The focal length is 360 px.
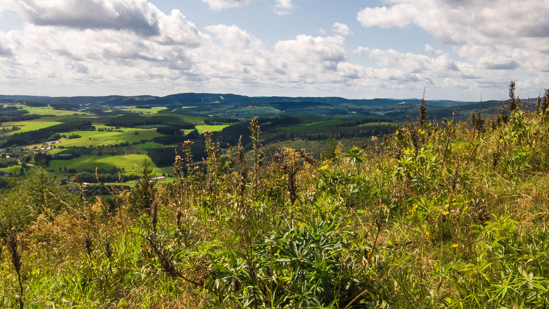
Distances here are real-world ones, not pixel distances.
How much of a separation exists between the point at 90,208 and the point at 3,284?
204cm

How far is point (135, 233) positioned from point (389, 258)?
10.4ft

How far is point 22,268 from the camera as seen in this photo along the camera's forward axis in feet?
16.4

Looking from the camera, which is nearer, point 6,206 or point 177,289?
point 177,289

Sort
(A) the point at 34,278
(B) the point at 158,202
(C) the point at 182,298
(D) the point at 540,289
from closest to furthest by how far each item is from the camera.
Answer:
(D) the point at 540,289 < (C) the point at 182,298 < (A) the point at 34,278 < (B) the point at 158,202

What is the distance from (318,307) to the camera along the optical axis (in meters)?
2.95

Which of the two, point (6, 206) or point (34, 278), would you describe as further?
point (6, 206)

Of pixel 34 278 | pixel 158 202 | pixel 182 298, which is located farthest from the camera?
pixel 158 202

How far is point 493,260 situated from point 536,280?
707mm

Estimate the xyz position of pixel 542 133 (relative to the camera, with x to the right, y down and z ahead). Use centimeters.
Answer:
(560, -50, 766)

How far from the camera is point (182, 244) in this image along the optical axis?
4640mm

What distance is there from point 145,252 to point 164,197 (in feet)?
10.2

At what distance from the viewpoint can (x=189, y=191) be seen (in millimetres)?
7057

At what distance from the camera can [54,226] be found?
556cm

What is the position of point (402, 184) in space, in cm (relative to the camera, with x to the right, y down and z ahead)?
(203, 42, 592)

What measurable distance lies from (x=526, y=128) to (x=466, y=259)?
4941 millimetres

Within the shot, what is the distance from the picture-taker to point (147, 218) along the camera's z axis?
5524 mm

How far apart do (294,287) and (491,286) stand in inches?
65.2

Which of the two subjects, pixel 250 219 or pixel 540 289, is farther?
pixel 250 219

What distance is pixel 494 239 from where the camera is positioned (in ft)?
13.5

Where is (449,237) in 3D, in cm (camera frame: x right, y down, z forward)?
(219, 99, 478)

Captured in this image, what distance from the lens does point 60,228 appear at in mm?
5634

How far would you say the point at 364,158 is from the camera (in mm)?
7547
